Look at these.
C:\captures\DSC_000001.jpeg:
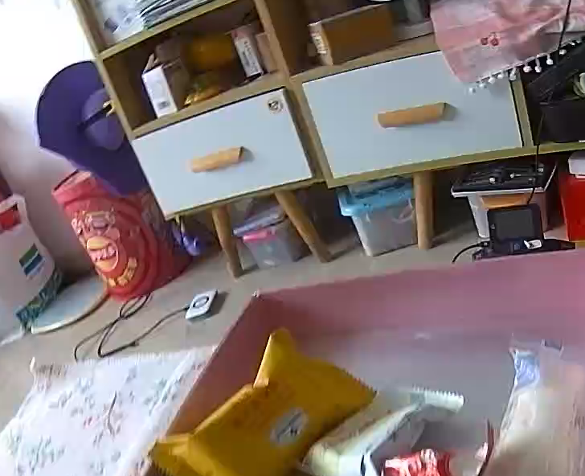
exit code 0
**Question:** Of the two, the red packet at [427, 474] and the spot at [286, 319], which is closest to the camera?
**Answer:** The red packet at [427, 474] is the nearer one.

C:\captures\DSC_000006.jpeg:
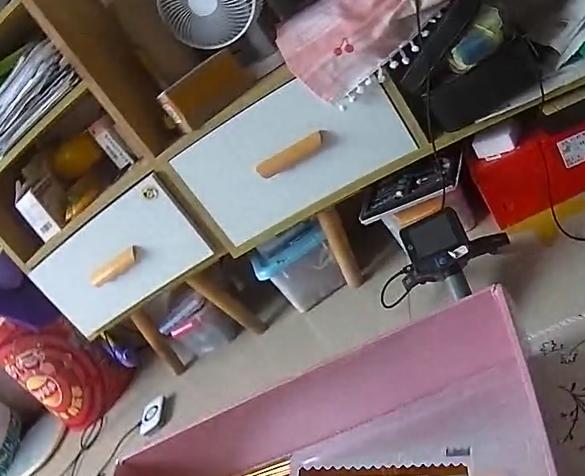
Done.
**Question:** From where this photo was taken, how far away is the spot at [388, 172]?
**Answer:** It's roughly 96.4 cm from the lens.

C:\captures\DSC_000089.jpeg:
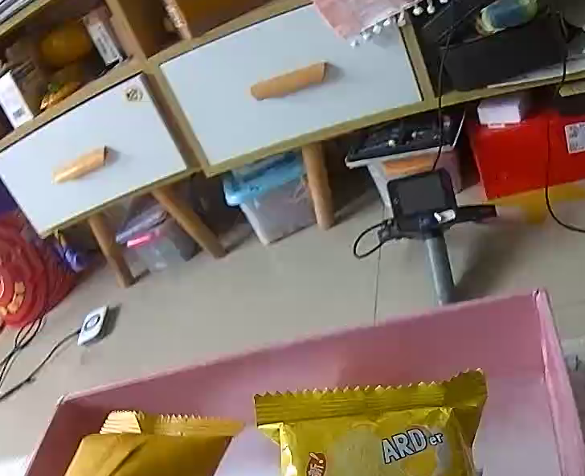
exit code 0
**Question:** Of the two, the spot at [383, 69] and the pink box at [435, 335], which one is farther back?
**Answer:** the spot at [383, 69]

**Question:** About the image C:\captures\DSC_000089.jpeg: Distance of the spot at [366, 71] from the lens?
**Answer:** The depth is 87.2 cm.

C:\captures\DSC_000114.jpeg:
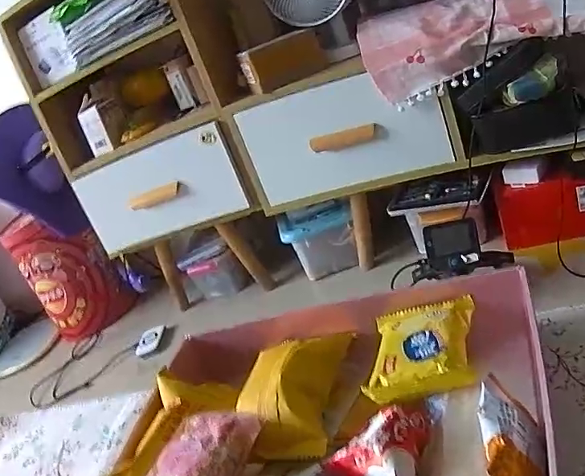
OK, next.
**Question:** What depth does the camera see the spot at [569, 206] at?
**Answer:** Close to 101.3 cm.

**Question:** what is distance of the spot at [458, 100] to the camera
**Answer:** I'd say 98.2 cm.

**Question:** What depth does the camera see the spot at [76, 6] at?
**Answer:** 104.8 cm from the camera.

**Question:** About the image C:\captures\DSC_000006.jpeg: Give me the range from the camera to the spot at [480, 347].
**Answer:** I'd estimate 26.7 cm.

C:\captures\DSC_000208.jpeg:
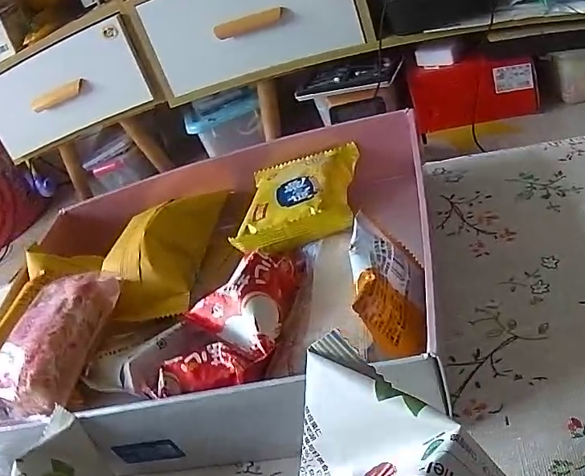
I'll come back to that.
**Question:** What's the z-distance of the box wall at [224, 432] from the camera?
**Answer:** Close to 22.0 cm.

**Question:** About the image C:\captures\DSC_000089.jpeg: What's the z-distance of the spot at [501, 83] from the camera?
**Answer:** Close to 83.8 cm.

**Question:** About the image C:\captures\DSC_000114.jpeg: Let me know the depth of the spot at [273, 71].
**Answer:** The camera is 105.0 cm from the spot at [273, 71].

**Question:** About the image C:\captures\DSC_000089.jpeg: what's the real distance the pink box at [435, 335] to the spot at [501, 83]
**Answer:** It's about 70.5 cm.

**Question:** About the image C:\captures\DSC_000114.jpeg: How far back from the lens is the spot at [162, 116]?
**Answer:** Approximately 124.7 cm.

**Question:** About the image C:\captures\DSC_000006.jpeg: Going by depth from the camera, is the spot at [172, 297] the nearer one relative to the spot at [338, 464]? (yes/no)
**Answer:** No.

